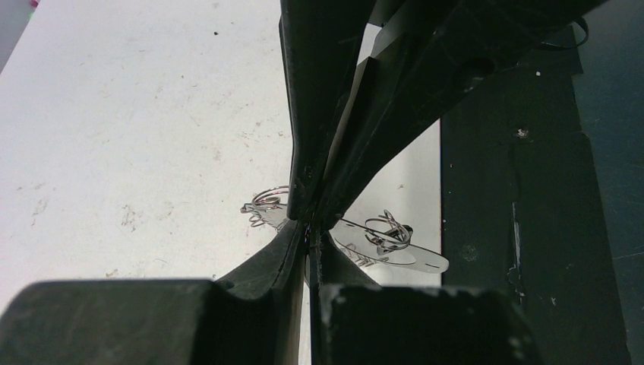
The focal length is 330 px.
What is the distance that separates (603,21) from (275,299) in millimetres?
461

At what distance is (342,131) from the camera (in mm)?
104

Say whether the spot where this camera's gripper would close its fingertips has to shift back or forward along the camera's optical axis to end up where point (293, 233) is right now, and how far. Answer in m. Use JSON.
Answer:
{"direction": "back", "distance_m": 0.030}

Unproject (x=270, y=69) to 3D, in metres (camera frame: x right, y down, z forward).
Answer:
(-0.064, -0.151, 0.423)

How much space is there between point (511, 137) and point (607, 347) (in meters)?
0.189

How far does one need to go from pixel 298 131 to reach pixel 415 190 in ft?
0.847

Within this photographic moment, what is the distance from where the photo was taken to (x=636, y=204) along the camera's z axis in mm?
279

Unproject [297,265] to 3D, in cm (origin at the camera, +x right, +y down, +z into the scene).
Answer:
(-0.7, 2.5, 10.5)

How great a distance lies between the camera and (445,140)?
33.7cm

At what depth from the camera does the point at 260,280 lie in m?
0.078

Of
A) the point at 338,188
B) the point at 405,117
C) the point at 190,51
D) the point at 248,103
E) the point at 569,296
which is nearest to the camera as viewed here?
the point at 405,117

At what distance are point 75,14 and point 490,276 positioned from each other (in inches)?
29.18

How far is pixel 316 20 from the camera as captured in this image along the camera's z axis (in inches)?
2.54

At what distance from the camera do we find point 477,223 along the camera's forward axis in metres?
0.302

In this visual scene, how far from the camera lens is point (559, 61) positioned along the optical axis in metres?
0.338

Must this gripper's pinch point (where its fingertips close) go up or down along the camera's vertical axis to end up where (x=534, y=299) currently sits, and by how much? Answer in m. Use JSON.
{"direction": "down", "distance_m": 0.077}

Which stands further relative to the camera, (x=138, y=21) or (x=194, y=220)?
(x=138, y=21)

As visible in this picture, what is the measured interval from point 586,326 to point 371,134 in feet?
0.943

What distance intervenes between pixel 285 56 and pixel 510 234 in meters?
0.291

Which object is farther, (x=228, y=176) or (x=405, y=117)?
(x=228, y=176)

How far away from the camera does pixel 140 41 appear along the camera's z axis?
1.644 ft

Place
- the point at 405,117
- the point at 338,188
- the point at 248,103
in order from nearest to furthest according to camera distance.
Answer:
the point at 405,117, the point at 338,188, the point at 248,103

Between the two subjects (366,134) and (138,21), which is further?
(138,21)

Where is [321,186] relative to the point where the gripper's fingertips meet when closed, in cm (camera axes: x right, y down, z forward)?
(0.6, -1.7, -4.0)

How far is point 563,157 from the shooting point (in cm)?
30.5

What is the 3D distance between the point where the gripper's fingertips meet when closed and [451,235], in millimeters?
202

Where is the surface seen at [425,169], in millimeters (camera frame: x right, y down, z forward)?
(106, -18, 331)
